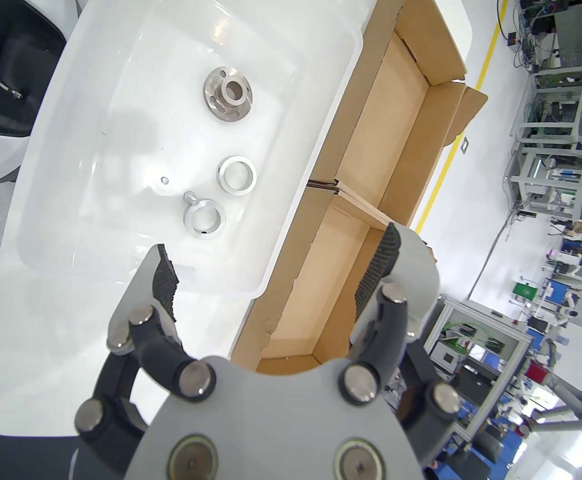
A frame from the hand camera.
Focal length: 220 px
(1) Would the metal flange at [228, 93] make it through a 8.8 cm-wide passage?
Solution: Yes
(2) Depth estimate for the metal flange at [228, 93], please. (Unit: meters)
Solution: 0.234 m
